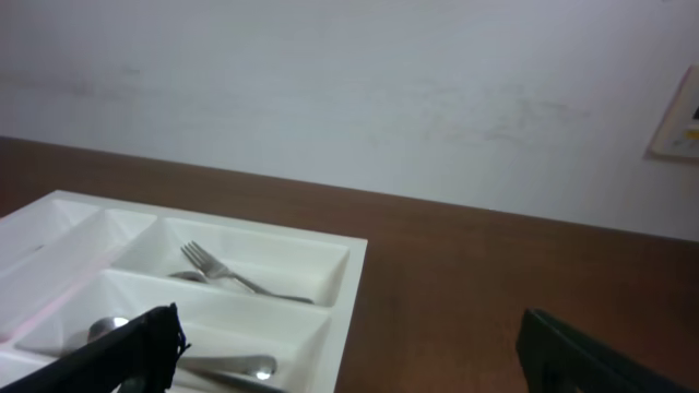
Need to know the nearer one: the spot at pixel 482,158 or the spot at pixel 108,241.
The spot at pixel 108,241 is closer.
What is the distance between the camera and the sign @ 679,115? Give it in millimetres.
495 mm from the camera.
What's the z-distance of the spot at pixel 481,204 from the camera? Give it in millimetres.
I'd say 623 mm.
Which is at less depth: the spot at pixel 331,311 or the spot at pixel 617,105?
the spot at pixel 331,311
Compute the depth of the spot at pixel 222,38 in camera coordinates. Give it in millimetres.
It's 589 mm away.
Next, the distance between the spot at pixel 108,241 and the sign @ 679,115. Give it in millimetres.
I get 805 mm.
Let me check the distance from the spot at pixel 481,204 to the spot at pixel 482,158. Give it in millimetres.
About 86 mm, straight-line.
